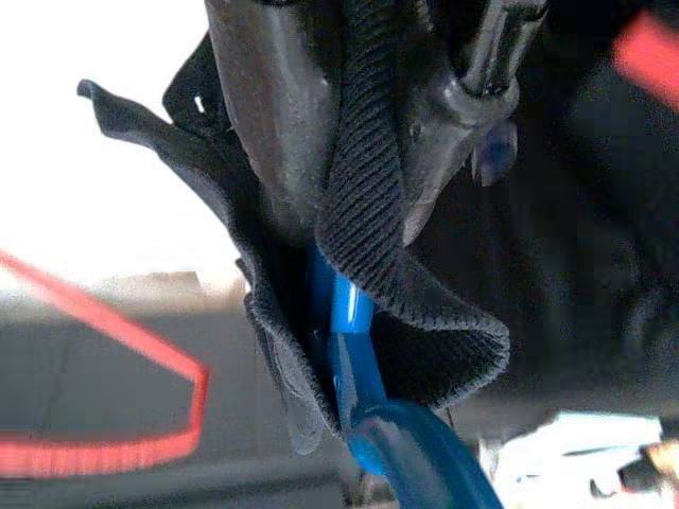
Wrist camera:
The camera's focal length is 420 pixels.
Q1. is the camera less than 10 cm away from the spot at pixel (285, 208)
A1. Yes.

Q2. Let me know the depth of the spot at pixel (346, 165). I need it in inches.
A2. About 2.3 in.

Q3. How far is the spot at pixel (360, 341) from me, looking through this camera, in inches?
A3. It's roughly 3.3 in from the lens.

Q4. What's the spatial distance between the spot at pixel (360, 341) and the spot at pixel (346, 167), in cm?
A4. Straight line: 3.9 cm.

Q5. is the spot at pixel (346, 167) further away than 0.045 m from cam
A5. Yes.

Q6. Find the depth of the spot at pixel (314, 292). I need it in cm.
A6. Roughly 9.0 cm from the viewpoint.

